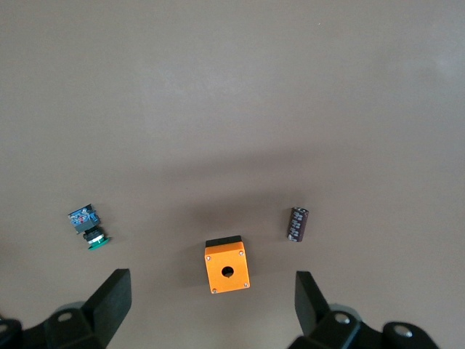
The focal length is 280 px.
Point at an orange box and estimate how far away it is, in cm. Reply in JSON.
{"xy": [225, 254], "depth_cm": 49.8}
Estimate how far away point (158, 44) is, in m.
0.48
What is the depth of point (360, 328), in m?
0.10
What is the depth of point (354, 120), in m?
0.53
